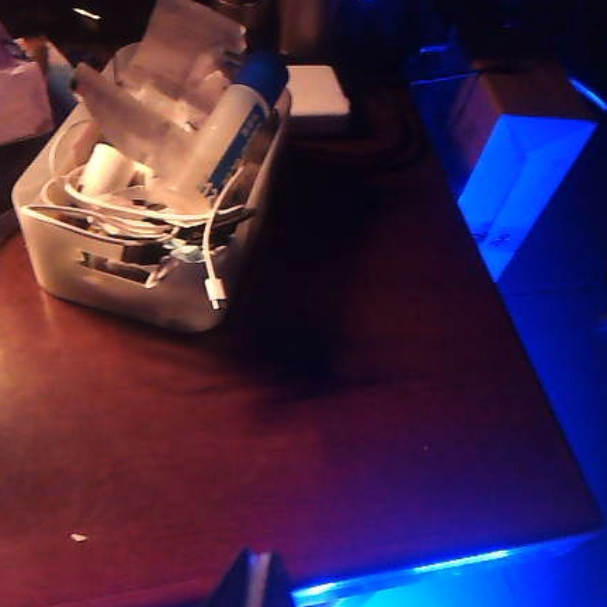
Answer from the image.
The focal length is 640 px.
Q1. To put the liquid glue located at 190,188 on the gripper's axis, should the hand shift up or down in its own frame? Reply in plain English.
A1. It's down in the gripper's frame.

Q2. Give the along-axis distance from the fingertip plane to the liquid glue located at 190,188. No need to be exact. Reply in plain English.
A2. The liquid glue located at 190,188 is 39 cm ahead.

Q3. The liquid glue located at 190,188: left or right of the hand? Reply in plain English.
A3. That's left.

